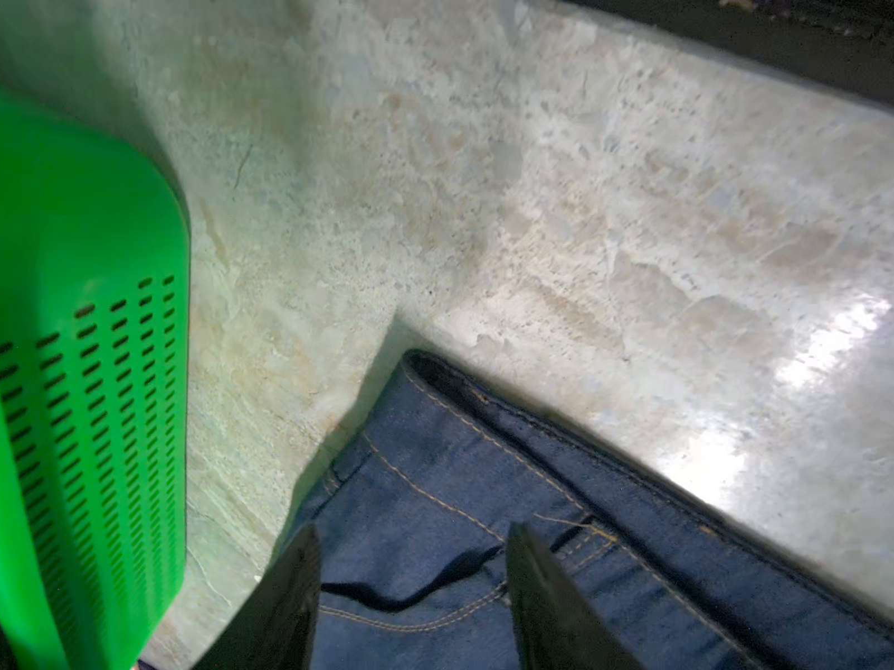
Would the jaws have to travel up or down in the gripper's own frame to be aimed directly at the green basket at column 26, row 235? up
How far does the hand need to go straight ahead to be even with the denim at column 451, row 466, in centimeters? 4.8 centimeters
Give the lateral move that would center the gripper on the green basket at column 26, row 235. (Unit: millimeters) left: 101 millimeters
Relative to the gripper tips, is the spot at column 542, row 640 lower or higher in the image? lower
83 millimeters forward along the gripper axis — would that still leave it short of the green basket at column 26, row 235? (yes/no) no
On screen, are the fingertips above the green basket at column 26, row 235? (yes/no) no
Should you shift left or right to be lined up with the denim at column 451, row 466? right
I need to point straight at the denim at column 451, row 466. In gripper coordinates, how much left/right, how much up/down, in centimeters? right: 1.7 centimeters, down: 2.4 centimeters
